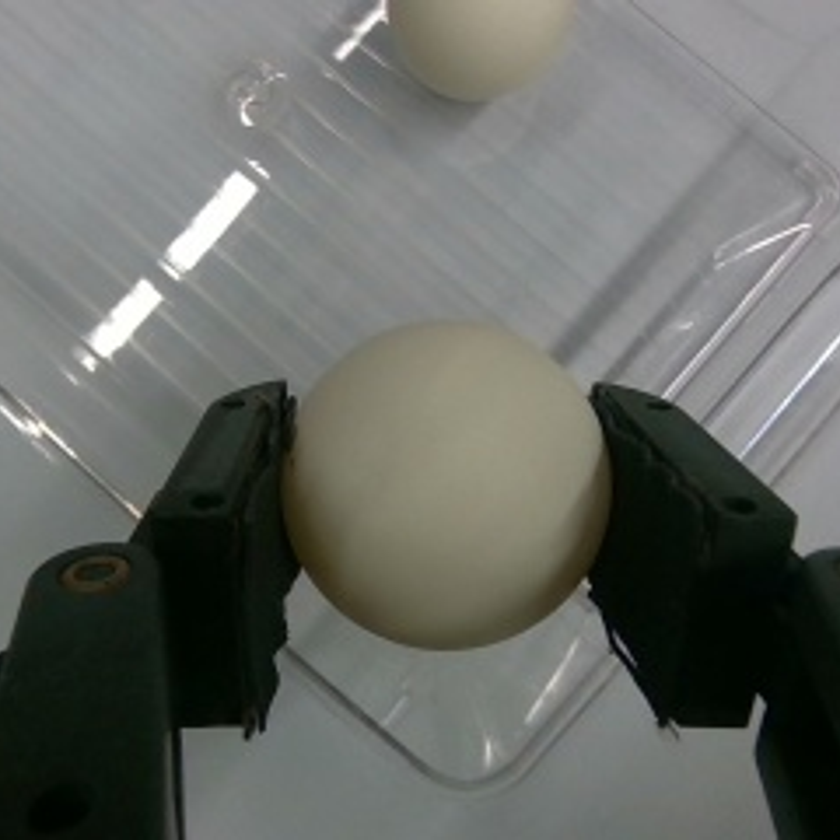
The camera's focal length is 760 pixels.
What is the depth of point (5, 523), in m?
0.192
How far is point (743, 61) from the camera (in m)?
0.187
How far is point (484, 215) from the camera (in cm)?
18.8
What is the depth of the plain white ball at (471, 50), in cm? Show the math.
Physical span ≈ 3.3 cm
Edge pixels: (400, 50), (558, 50)
Span in the image = 558 − 400 = 158 px
Depth = focal length × physical span ÷ span in the image = 760 × 3.3 ÷ 158 = 15.9 cm
